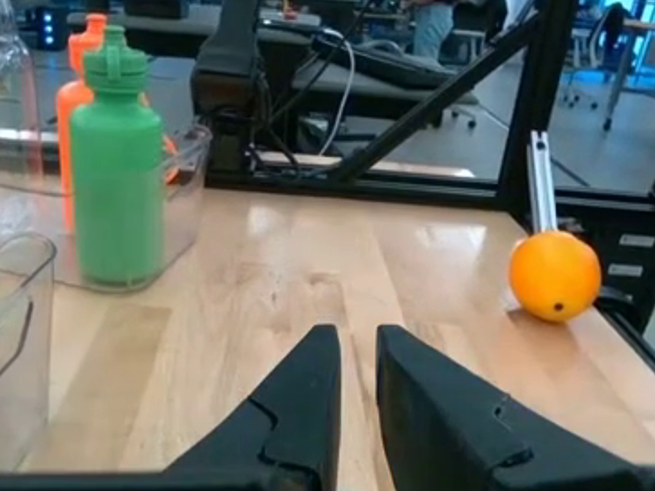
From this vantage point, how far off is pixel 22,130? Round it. 0.50m
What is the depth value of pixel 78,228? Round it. 0.47m
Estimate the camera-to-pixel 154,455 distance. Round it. 0.33m
